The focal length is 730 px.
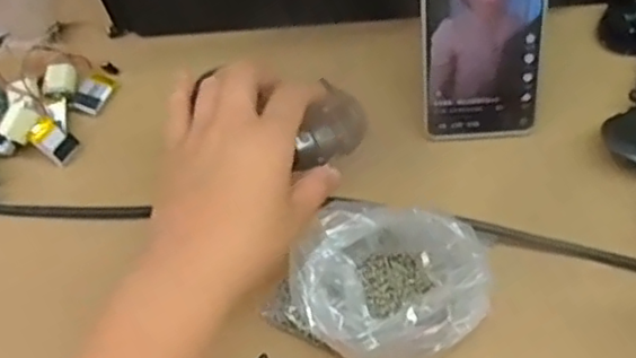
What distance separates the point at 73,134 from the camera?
523mm

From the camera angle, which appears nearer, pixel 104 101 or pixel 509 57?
pixel 509 57

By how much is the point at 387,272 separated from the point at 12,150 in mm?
268

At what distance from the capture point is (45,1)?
1.970ft

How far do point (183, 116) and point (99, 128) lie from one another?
143 mm

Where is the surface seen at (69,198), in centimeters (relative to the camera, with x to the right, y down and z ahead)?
(-16.3, 1.2, 49.8)

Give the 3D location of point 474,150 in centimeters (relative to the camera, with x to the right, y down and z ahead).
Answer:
(12.0, -2.2, 54.6)

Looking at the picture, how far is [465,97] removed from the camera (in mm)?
478

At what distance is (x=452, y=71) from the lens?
47.0cm

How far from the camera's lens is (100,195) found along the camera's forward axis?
1.649ft

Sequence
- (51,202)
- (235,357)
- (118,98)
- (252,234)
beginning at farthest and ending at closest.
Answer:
(118,98)
(51,202)
(235,357)
(252,234)

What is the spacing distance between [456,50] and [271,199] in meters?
0.168

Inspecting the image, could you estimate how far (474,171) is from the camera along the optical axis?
1.806 ft

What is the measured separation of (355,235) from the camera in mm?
434

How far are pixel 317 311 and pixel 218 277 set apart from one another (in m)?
0.070

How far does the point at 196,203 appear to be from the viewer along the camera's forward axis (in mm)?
388

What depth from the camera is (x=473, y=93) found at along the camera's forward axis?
18.75 inches

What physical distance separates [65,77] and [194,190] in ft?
0.669

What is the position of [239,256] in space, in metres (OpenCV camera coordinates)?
(-0.039, 0.039, 0.377)

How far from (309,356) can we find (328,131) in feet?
0.455

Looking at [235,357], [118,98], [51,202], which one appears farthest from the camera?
[118,98]

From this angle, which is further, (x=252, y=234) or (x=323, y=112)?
(x=323, y=112)

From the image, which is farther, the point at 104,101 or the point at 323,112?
the point at 104,101
